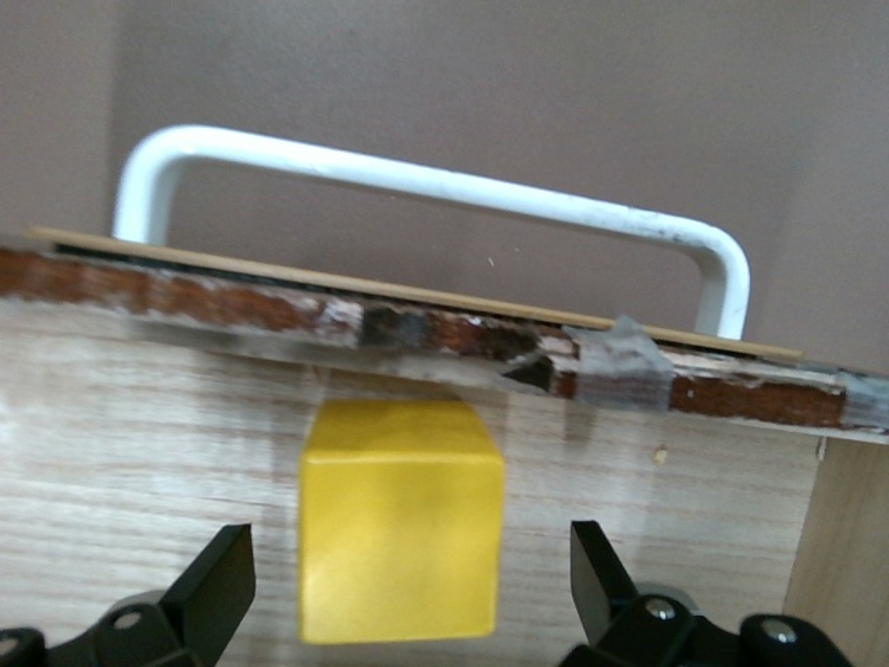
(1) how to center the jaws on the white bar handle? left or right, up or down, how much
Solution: left 2.3in, up 4.1in
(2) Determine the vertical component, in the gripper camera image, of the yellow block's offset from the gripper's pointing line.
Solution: up 1.3in
